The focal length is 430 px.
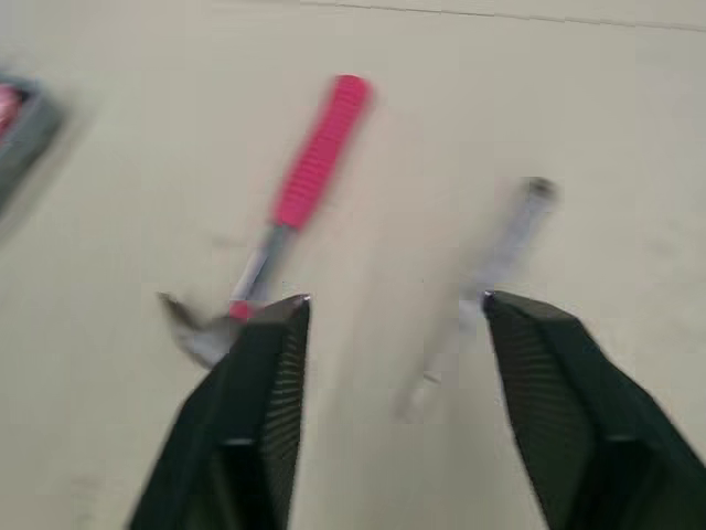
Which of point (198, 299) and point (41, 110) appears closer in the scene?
point (198, 299)

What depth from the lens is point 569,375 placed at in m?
0.065

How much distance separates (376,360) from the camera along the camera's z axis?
17.9 cm

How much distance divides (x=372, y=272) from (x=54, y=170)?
0.702 ft

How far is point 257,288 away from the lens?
0.202 m

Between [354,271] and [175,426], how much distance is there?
0.468 ft

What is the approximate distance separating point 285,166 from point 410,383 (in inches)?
5.38

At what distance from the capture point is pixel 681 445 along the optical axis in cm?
6.3

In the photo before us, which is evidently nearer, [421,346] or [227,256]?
[421,346]

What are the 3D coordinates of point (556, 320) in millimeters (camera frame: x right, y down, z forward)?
(35, 10, 75)

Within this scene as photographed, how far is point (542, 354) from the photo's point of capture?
0.234ft

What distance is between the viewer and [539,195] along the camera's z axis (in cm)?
19.7

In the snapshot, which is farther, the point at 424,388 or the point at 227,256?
the point at 227,256

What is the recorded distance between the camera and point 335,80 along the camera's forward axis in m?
0.259

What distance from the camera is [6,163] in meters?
0.251

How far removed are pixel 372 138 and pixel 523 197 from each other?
8.6cm

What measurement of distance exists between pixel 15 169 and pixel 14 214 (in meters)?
0.029

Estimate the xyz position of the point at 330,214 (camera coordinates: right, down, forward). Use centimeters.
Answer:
(-1.4, -2.5, 21.9)

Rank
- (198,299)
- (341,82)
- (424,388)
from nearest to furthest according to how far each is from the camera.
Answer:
(424,388) < (198,299) < (341,82)

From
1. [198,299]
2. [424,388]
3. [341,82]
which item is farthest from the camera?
[341,82]

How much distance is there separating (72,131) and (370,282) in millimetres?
228

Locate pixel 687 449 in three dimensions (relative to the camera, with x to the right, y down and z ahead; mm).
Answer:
(48, 27, 62)

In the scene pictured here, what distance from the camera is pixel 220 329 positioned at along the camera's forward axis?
0.193 meters
